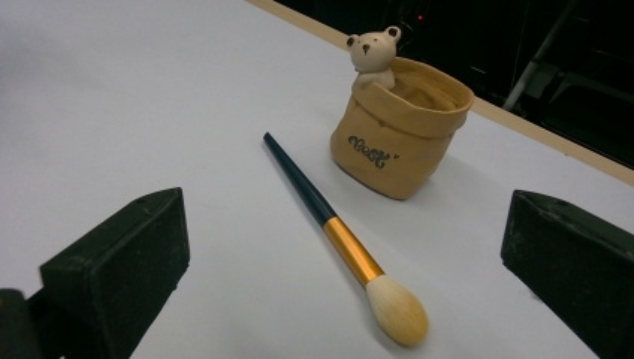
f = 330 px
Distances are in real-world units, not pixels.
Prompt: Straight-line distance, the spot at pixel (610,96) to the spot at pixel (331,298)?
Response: ~1322 millimetres

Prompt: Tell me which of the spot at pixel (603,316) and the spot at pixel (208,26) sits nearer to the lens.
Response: The spot at pixel (603,316) is the nearer one.

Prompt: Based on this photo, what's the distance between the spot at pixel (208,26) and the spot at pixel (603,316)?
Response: They're about 485 millimetres apart.

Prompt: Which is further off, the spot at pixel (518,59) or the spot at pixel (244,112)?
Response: I'd go with the spot at pixel (518,59).

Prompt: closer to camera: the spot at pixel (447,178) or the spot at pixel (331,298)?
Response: Looks like the spot at pixel (331,298).

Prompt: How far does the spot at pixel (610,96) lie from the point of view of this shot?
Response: Maybe 1043 millimetres.

